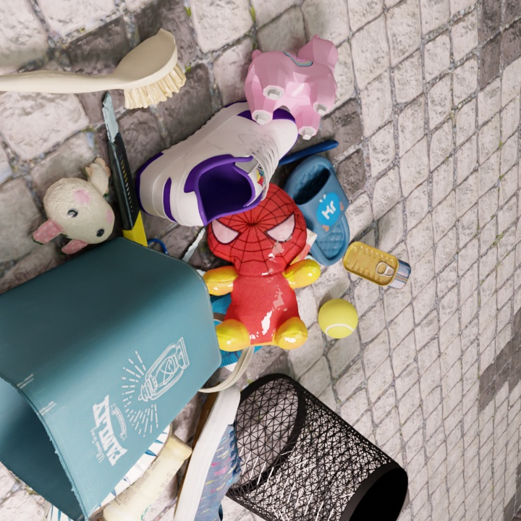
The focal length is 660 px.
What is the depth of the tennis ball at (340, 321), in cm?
109.1
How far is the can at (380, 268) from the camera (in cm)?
109.2
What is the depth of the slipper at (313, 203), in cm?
97.6
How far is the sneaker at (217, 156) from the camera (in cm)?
77.8
